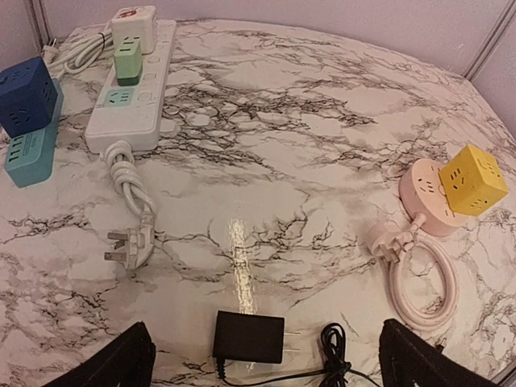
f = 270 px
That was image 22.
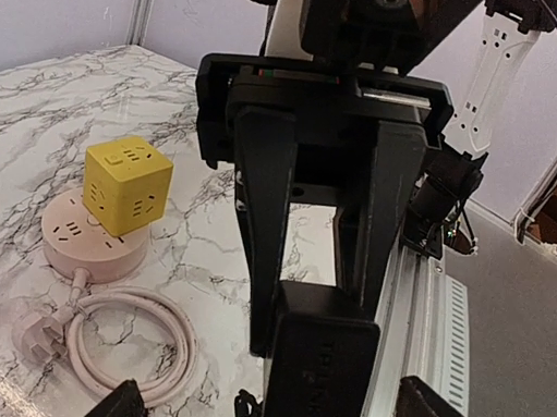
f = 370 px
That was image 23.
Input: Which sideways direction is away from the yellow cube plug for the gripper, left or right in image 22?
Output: Left.
